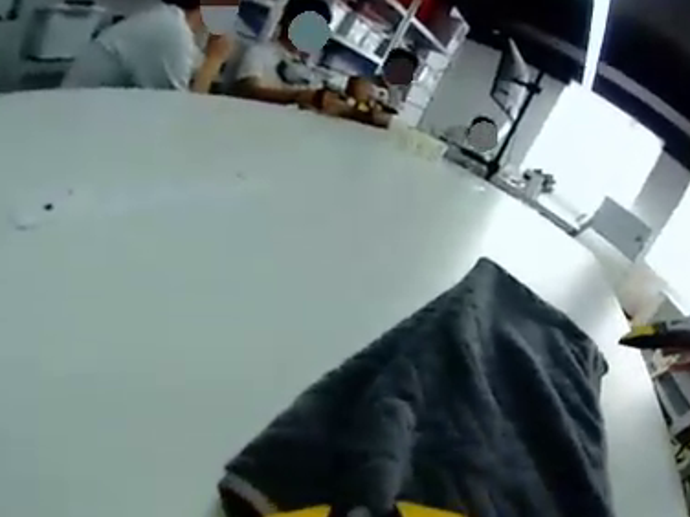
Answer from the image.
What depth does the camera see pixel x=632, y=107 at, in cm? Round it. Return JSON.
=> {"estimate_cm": 421}
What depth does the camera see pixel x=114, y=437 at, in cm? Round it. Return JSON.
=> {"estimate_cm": 12}
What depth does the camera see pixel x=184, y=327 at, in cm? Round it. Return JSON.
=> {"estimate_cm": 20}
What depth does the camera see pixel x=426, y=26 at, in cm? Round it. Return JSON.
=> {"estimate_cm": 430}
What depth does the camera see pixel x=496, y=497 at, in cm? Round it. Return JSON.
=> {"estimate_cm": 12}
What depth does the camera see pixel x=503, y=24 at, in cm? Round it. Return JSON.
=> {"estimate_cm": 451}
